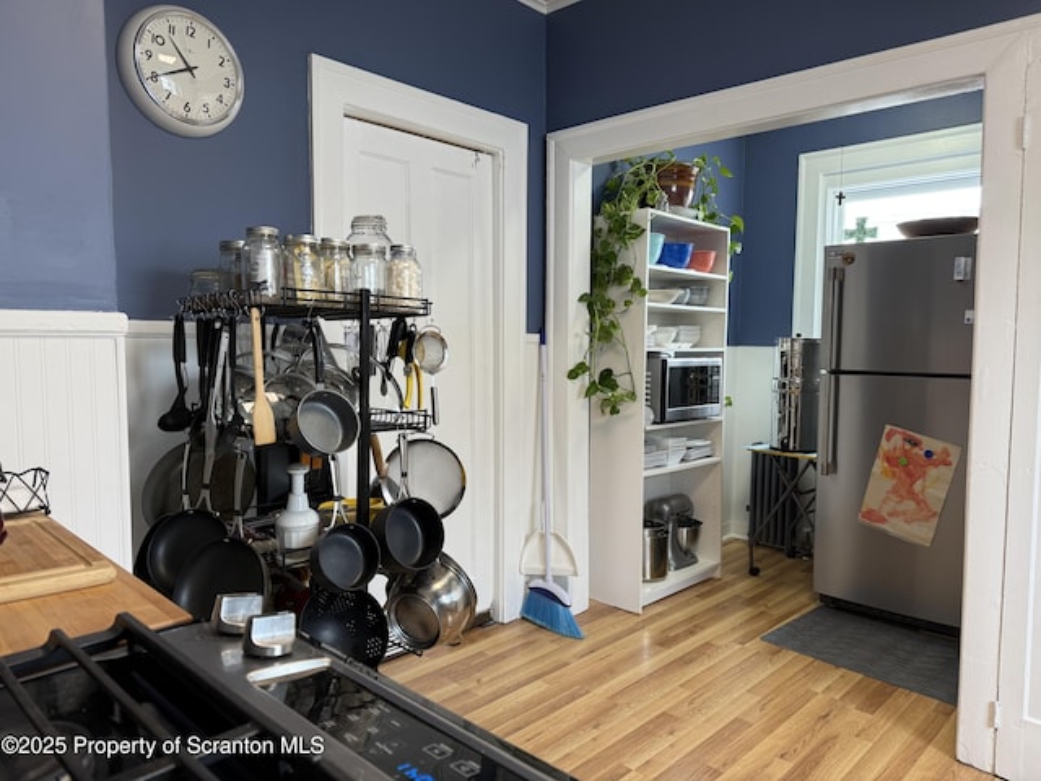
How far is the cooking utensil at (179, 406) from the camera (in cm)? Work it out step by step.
Opposite edges: (183, 315), (165, 432)
Actual span ~ 30.8 cm
Span in the image = sqrt((183 - 165)**2 + (432 - 315)**2) = 118 px
Focal length ~ 750 px
Distance = focal length * actual span / span in the image = 750 * 30.8 / 118 = 195.8 cm
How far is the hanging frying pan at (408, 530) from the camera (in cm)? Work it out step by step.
Opposite edges: (408, 497), (408, 572)
Actual span ~ 18.7 cm
Span in the image = 572 - 497 = 75 px
Distance = focal length * actual span / span in the image = 750 * 18.7 / 75 = 187.0 cm
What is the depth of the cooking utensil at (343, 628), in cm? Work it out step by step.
Opposite edges: (303, 604), (389, 643)
Actual span ~ 21.6 cm
Span in the image = sqrt((389 - 303)**2 + (643 - 604)**2) = 94 px
Distance = focal length * actual span / span in the image = 750 * 21.6 / 94 = 172.3 cm
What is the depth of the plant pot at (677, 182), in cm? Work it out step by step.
Opposite edges: (677, 161), (677, 207)
Actual span ~ 23.2 cm
Span in the image = 207 - 161 = 46 px
Distance = focal length * actual span / span in the image = 750 * 23.2 / 46 = 378.3 cm
